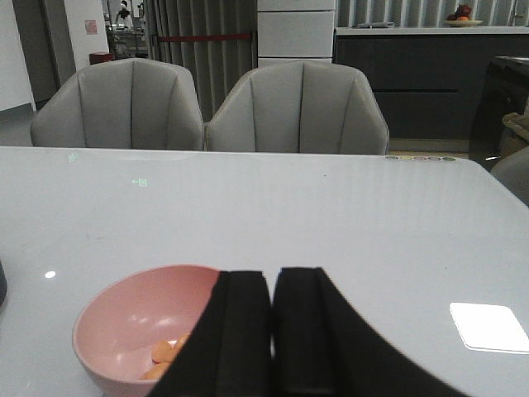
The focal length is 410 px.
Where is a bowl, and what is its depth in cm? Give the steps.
Pixel: (157, 305)
Endpoints: (102, 292), (173, 340)
Size in the image = √((173 - 102)² + (340 - 292)²) = 86 px
Real size ≈ 7.6 cm
Depth = focal length · real size / size in the image = 410 · 7.6 / 86 = 36.2 cm
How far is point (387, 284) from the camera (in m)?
0.449
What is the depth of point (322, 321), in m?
0.092
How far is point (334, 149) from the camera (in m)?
1.118
